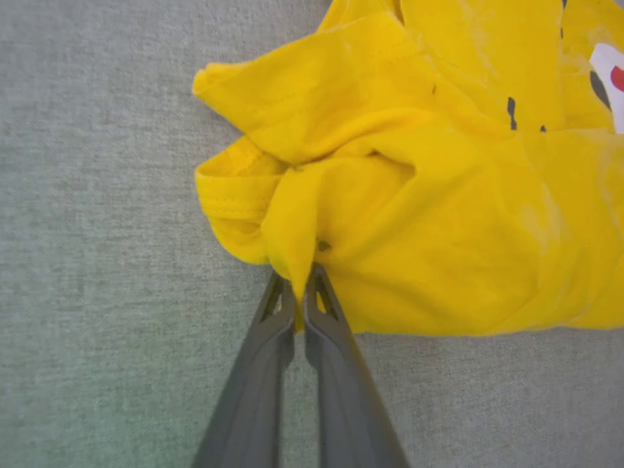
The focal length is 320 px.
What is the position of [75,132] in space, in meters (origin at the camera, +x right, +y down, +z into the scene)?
(-0.076, -0.032, 0.099)

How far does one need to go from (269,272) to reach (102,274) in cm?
5.0

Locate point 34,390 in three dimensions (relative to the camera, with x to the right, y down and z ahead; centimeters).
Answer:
(-7.7, 4.3, 8.6)

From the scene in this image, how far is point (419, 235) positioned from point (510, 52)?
0.399ft

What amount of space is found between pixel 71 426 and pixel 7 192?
7.0 centimetres

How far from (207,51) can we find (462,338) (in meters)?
0.152

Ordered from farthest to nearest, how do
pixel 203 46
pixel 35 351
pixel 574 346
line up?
1. pixel 574 346
2. pixel 203 46
3. pixel 35 351

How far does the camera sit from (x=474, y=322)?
0.328 ft

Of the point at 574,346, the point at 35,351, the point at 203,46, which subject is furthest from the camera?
the point at 574,346

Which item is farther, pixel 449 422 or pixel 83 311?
pixel 449 422

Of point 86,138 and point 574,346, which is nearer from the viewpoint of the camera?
point 86,138

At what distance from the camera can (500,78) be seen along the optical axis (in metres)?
0.144

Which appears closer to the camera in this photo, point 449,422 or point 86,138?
point 86,138

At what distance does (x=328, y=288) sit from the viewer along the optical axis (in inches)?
3.50

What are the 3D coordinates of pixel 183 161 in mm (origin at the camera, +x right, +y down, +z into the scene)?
(-43, -24, 107)

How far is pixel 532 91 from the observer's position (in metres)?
0.149

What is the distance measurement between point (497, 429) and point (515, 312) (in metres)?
0.068

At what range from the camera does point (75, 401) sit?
0.089 metres

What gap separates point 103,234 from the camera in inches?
3.77

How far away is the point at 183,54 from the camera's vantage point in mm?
117

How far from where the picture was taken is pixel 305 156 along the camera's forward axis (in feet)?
0.340

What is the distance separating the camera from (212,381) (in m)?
0.101

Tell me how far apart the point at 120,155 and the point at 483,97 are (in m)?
0.141
